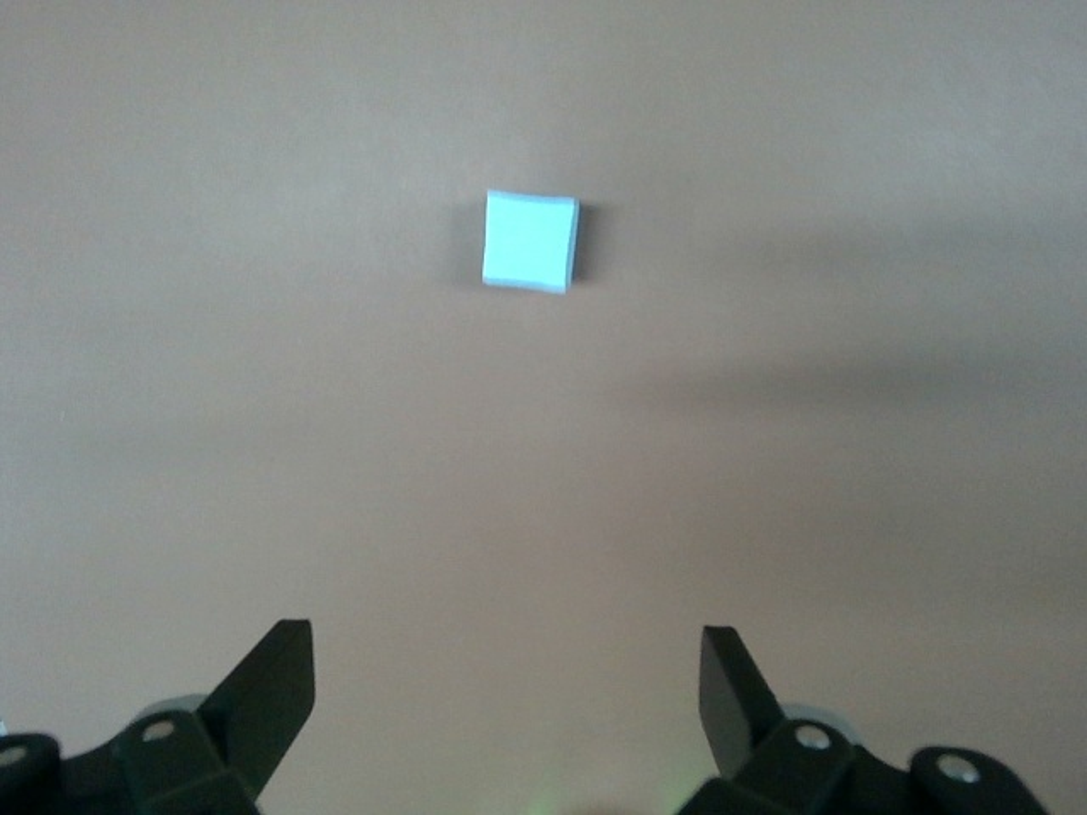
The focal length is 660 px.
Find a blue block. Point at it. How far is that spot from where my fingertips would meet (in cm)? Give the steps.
Where the fingertips would meet: pixel (507, 663), depth ~ 16.4 cm
Blue block: pixel (530, 241), depth ~ 46.2 cm
Ahead = object depth - fingertip depth = 46.2 - 16.4 = 29.8 cm
Right of the fingertips ~ -0.2 cm
Down from the fingertips ~ -18.4 cm
Straight-line distance = sqrt(ahead**2 + right**2 + down**2) = sqrt(29.8**2 + (-0.2)**2 + (-18.4)**2) = 35.0 cm
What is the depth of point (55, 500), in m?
0.61
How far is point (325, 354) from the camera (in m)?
0.55
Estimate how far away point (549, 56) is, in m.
0.47
